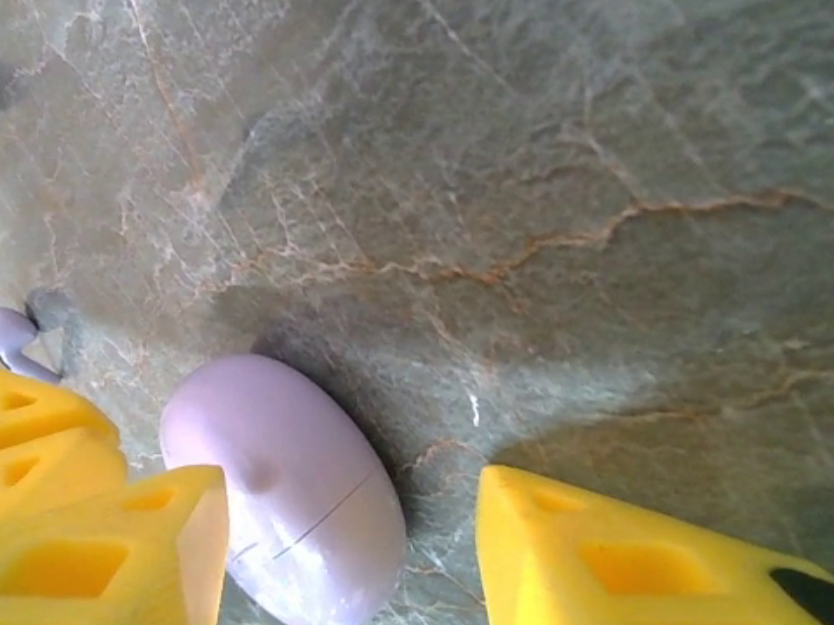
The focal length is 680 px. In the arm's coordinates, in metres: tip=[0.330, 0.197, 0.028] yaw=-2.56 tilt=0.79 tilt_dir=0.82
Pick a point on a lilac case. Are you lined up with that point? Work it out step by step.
Lilac case: pixel (291, 497)
Where the gripper would land if lowered straight down: (410, 441)
Error right in the picture ≈ -0.007 m
Error up in the picture ≈ -0.004 m
Picture right, in the arm's axes = (cos(yaw), sin(yaw)) = (cos(-2.56), sin(-2.56)) = (-0.836, -0.549)
Picture up, in the arm's axes = (-sin(yaw), cos(yaw)) = (0.549, -0.836)
Move = error right × picture right + error up × picture up = -0.007 × (-0.836, -0.549) + (-0.004) × (0.549, -0.836) = (0.004, 0.007) m
Target = tip + move = (0.330, 0.197) + (0.004, 0.007) = (0.334, 0.204) m
Distance to move = √(0.004² + 0.007²) = 0.008 m
Lined up (within 0.02 m)? 0.008 < 0.02, so yes
